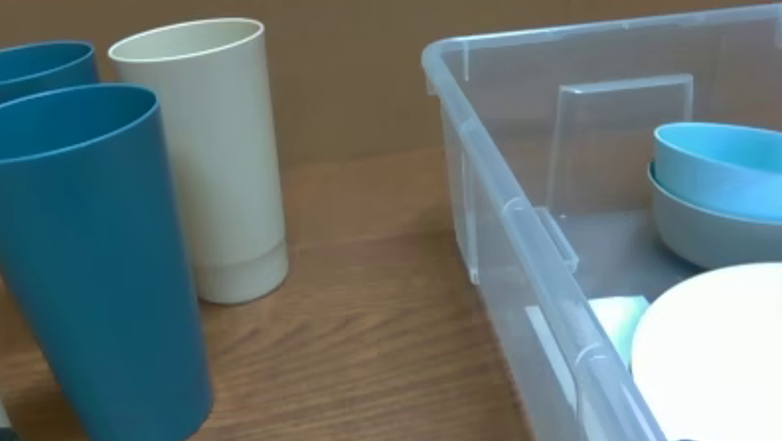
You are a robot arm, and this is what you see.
Question: Nudging the blue cup @ (54, 161) so it sits nearer the image's vertical centre line means moving it which way, left or right?
Answer: right

Question: Does hugging the right side of the frame give more or less clearance from the container @ (557, 95) than hugging the left side?
Answer: less

Question: Suppose the blue bowl @ (737, 171) gets bumped rightward in the photo. Does that move it toward the centre?
Answer: no

